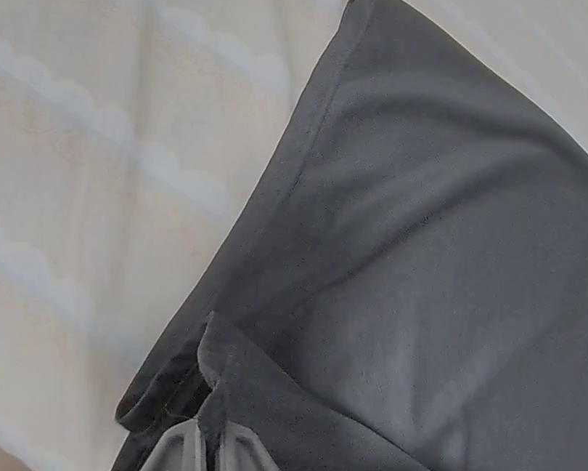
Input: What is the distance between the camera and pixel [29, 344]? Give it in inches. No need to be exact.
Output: 5 in.
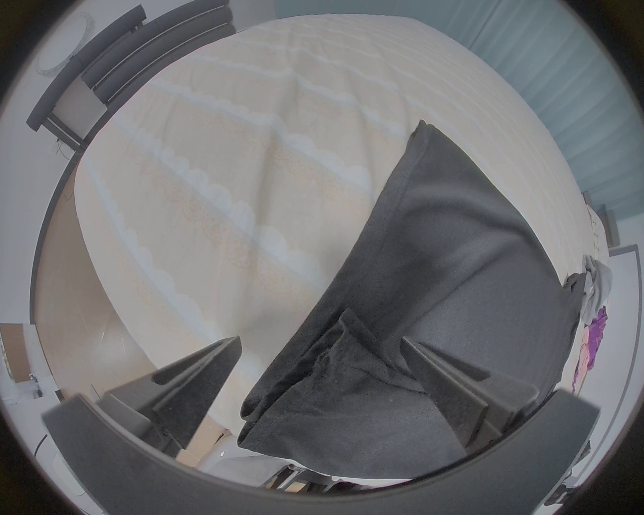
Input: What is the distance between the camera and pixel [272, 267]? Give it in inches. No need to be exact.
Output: 5 in.
